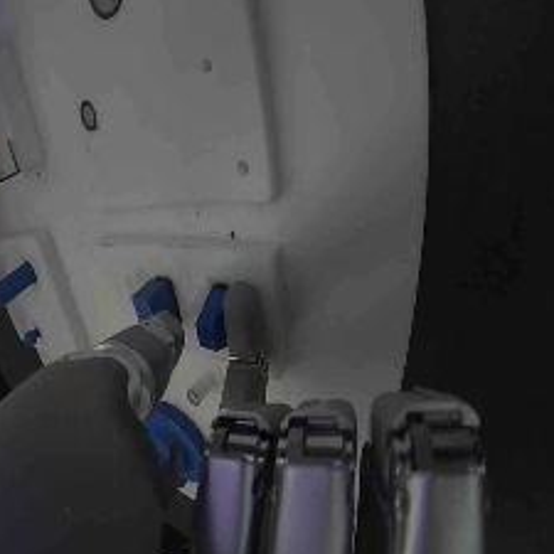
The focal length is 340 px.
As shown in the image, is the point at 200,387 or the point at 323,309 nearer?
the point at 323,309

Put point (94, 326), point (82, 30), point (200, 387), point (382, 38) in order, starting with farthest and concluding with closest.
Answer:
point (94, 326) > point (200, 387) > point (82, 30) > point (382, 38)

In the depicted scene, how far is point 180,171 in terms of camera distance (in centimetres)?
13.0

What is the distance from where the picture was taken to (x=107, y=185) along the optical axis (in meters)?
0.152

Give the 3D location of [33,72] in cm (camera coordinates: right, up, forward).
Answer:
(-13.0, 10.6, 15.1)

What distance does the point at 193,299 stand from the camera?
0.155 meters

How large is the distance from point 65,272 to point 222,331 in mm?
158

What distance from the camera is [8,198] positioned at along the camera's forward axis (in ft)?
0.714

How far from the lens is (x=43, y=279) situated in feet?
0.697

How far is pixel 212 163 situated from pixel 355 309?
0.070 meters

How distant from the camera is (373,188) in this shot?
0.372 ft

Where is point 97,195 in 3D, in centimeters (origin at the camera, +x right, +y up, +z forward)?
(-9.1, 3.8, 15.7)

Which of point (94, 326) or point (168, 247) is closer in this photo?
point (168, 247)

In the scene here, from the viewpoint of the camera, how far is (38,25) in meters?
0.126

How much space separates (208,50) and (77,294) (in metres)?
0.183

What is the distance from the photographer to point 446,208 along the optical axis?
0.108 metres

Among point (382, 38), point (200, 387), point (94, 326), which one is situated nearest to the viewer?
point (382, 38)

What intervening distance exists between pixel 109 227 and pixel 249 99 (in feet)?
0.366

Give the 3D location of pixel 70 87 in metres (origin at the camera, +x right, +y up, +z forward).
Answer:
(-0.093, 0.080, 0.135)

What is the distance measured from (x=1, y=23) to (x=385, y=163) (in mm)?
224

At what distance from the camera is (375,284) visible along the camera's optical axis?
0.125m
